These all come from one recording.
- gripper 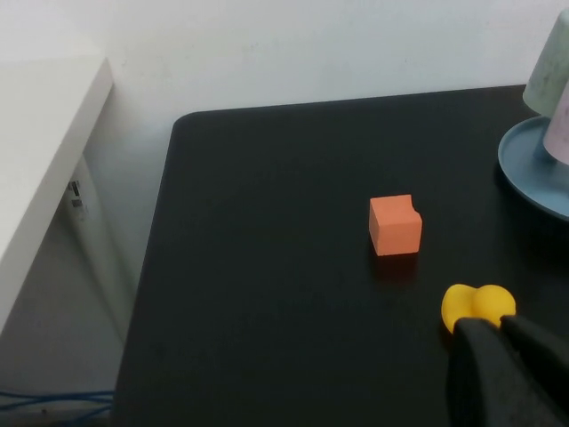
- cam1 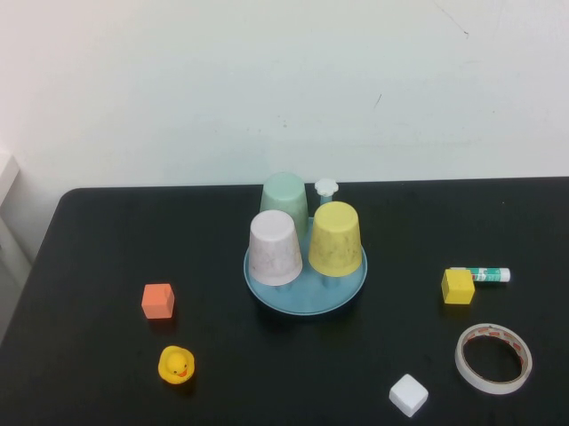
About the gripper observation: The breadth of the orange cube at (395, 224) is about five centimetres.
